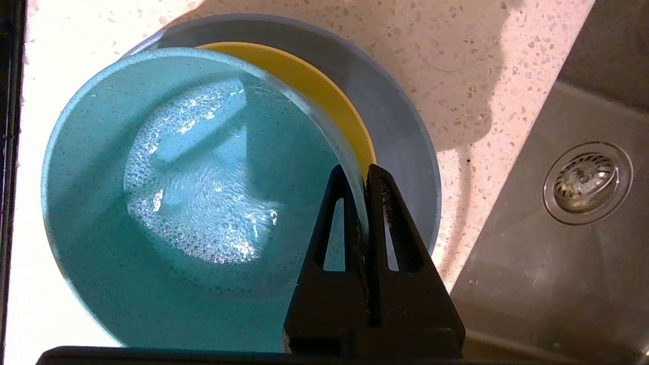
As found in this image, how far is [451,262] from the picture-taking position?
22.7 cm

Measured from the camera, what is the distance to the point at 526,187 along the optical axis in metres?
0.472

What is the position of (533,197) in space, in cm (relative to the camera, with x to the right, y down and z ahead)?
(30.0, 1.4, 47.7)

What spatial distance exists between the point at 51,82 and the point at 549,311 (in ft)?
2.180

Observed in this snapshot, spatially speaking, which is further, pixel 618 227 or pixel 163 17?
pixel 618 227

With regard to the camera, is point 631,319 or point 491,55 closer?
point 491,55

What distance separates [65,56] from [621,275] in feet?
2.353

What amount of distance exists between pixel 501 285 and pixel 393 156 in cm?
43.0

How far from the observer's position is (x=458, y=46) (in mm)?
190

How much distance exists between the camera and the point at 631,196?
47.8 centimetres

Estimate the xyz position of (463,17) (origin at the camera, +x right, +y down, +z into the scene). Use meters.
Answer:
(0.078, -0.095, 0.186)

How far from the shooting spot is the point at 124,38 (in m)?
0.176

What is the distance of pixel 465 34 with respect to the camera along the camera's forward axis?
0.188m

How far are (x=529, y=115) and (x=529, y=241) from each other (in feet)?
1.209

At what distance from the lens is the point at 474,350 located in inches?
19.98

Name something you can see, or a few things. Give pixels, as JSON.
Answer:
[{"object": "yellow bowl", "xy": [324, 96]}, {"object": "teal bowl", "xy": [192, 203]}]

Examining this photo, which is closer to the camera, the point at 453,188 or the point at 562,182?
the point at 453,188

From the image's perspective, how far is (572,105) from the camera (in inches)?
17.08
